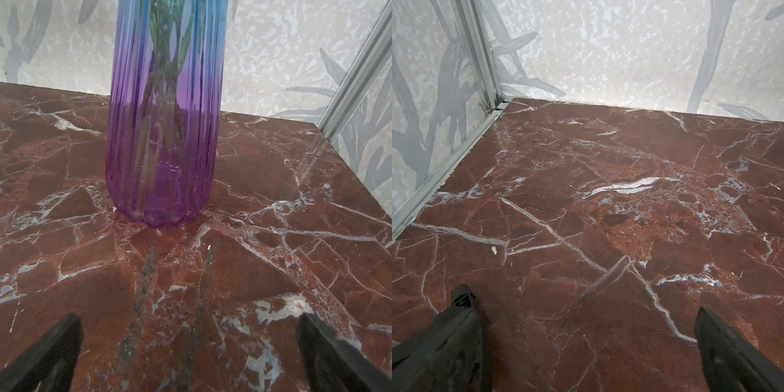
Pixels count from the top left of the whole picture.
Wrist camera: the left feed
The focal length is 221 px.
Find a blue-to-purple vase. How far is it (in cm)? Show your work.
Location: (163, 136)
Endpoints: (109, 107), (218, 115)
Apparent span = √((218 - 109)² + (115 - 107)²) = 109 px
Real span ≈ 8.5 cm
Distance = focal length × real span / apparent span = 221 × 8.5 / 109 = 17.2 cm
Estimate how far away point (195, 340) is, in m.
0.161
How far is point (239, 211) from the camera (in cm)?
25.1
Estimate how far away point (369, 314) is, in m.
0.194
